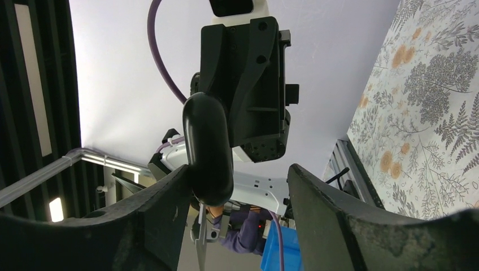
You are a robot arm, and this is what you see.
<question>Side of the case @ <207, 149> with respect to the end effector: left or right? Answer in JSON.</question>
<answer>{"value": "left"}</answer>
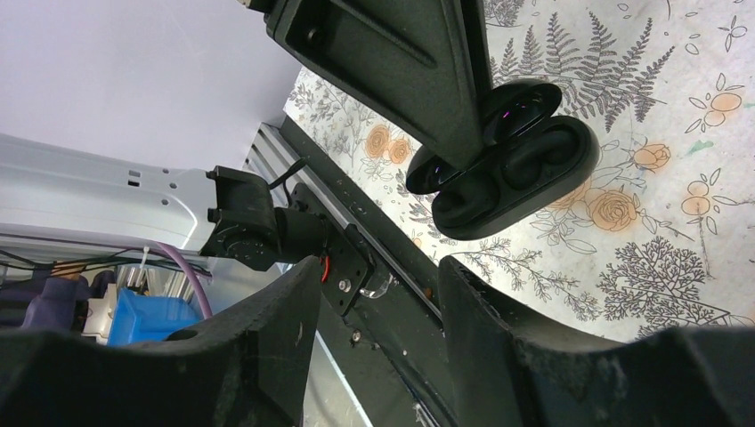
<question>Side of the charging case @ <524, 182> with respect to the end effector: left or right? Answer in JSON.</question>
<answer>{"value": "right"}</answer>
